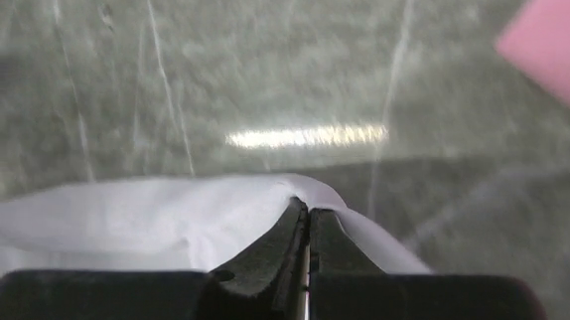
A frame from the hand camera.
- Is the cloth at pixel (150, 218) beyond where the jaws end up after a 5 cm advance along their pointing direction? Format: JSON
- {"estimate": true}
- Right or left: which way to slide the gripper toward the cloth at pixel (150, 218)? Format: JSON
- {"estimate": "left"}
